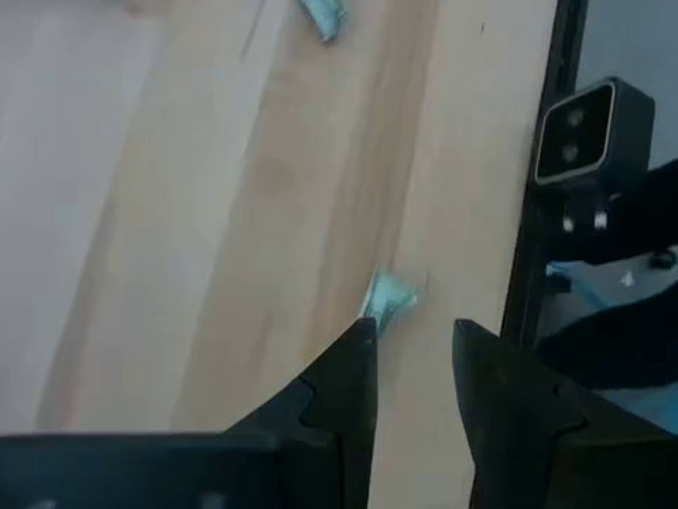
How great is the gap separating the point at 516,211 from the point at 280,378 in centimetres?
14.4

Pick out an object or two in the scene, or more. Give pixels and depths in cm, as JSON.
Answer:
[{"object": "edge sachet", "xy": [390, 299], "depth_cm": 20.6}]

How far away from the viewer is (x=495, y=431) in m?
0.077

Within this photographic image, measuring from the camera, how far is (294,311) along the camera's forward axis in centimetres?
20.1

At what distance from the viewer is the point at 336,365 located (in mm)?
80

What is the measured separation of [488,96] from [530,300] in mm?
108

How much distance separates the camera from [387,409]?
0.207 meters

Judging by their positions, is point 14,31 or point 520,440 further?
point 14,31

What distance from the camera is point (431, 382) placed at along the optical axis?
213 millimetres

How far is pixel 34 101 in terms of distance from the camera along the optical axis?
0.184 meters

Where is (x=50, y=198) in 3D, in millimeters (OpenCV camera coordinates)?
(-110, -21, 183)

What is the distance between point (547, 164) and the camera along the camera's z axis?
216mm

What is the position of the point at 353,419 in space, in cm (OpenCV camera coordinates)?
(0.2, 2.4, 6.6)

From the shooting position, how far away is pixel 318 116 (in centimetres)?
21.1

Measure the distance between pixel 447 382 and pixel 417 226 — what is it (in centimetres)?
7.6

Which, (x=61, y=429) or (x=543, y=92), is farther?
(x=543, y=92)

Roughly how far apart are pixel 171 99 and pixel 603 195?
0.189m

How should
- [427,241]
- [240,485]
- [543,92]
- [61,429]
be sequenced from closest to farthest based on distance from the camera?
[240,485], [61,429], [427,241], [543,92]
